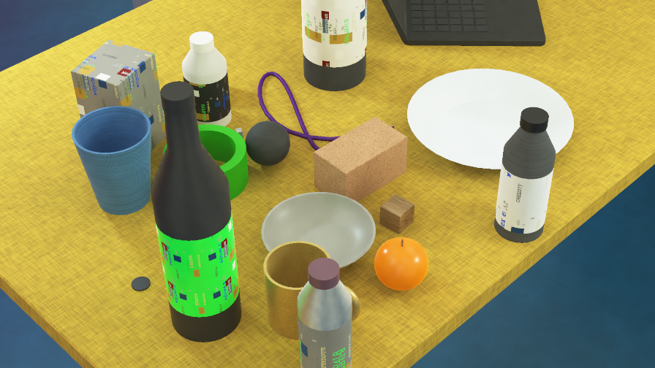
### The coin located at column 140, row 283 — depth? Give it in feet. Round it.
4 ft

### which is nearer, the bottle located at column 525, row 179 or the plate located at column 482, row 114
The bottle

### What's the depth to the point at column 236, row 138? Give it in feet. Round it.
4 ft

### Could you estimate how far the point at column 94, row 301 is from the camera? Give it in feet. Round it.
4 ft

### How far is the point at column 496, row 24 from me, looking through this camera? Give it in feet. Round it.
5 ft

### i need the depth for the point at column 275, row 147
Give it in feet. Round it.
4 ft

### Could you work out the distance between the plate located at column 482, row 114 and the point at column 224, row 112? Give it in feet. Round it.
1 ft

